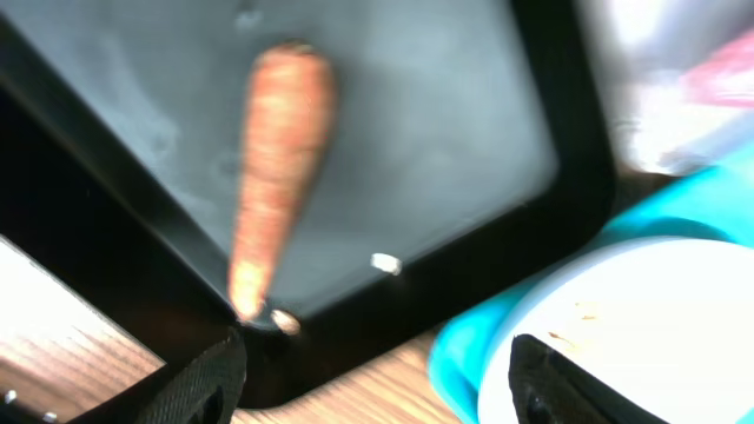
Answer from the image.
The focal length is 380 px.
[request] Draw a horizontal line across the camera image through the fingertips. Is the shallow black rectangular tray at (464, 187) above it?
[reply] Yes
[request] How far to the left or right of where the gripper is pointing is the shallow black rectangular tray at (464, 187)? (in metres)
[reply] Right 0.040 m
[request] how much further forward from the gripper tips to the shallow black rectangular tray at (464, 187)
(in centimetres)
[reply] ~8.9 cm
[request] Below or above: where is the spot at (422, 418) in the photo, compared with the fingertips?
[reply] Below
